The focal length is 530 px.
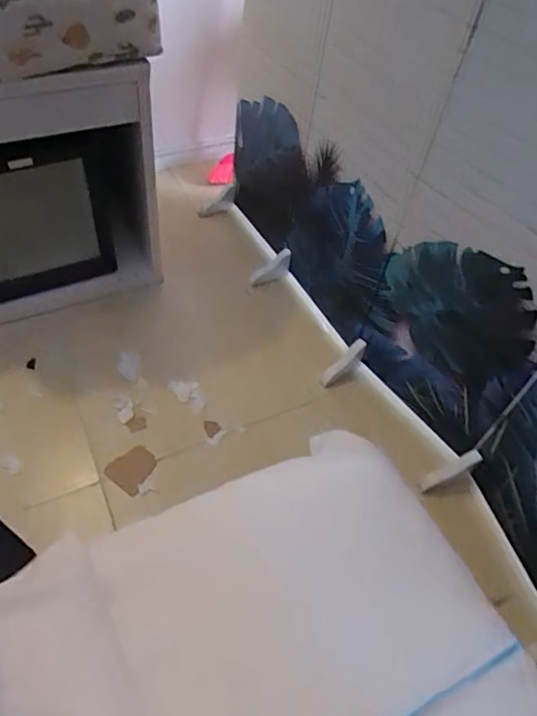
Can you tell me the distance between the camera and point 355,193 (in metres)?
1.22

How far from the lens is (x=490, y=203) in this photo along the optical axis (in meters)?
0.97

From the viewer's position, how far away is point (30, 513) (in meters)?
1.19

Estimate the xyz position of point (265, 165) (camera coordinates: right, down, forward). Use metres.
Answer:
(-0.010, -0.592, 1.581)

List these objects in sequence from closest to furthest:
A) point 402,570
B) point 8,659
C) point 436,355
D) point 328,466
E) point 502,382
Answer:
1. point 8,659
2. point 402,570
3. point 328,466
4. point 502,382
5. point 436,355

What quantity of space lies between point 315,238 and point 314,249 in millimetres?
38

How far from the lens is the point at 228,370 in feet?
5.11

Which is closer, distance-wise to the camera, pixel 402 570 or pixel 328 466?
pixel 402 570

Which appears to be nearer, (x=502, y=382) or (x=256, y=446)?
(x=502, y=382)

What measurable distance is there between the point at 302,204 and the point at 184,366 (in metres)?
0.58

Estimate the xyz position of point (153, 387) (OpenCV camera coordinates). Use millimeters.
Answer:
(-296, 72, 1352)

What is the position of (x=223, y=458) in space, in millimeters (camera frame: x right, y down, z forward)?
(-109, 236, 1288)

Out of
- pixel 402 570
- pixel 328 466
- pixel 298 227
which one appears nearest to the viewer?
pixel 402 570

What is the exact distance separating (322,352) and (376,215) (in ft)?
1.44

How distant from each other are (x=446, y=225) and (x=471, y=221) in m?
0.05

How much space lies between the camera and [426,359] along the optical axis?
127.5 cm

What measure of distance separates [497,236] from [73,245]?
1022 millimetres

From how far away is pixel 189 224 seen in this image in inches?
68.40

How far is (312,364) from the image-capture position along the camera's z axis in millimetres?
1482

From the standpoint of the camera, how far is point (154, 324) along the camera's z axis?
160.4 cm

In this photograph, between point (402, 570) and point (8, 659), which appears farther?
point (402, 570)

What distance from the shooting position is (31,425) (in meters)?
1.25

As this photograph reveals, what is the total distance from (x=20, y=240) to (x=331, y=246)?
82.3cm
